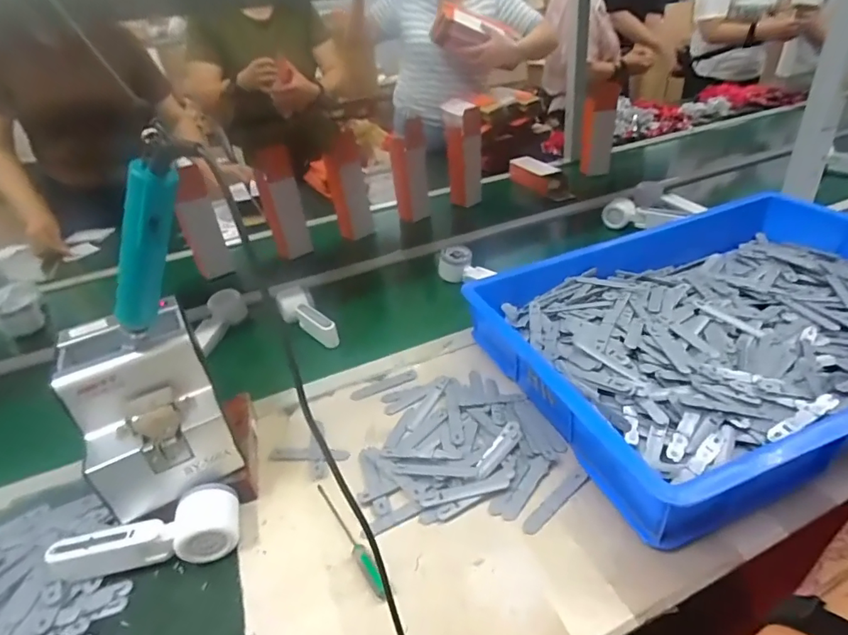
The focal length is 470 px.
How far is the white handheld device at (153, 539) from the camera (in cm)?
47.4
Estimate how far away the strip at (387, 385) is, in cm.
66.5
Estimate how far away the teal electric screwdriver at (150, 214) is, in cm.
38.1
